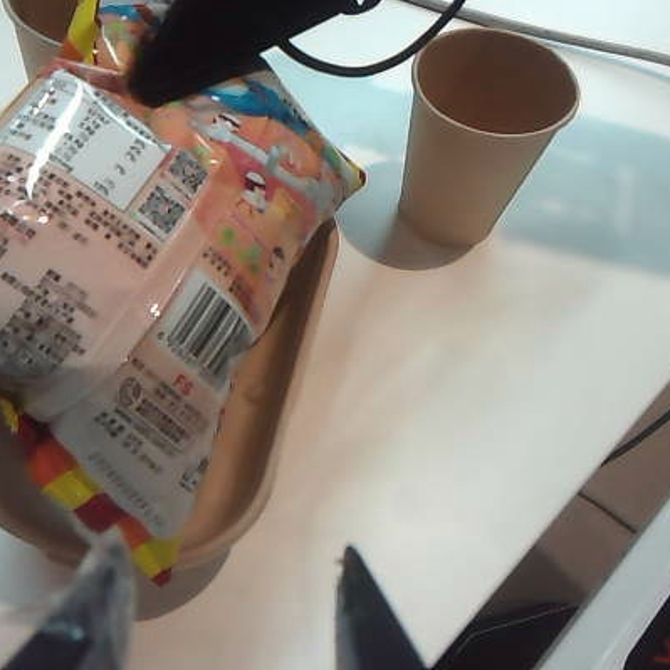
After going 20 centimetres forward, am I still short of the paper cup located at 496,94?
Yes.
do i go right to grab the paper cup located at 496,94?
Yes.
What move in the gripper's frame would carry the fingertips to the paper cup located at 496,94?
Right 10.2 centimetres, down 3.1 centimetres, forward 31.7 centimetres.
